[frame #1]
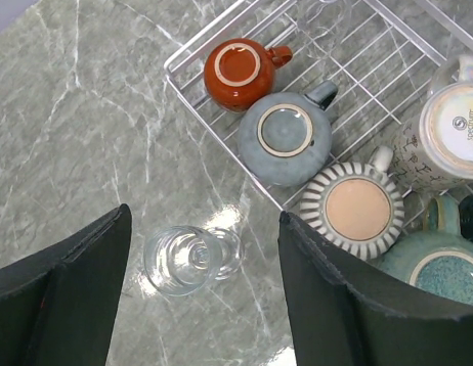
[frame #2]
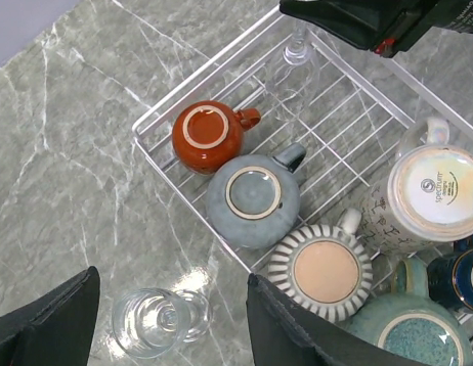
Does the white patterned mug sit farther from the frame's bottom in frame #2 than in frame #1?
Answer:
no
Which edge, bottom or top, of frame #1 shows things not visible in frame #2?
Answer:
bottom
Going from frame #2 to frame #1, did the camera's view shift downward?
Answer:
yes
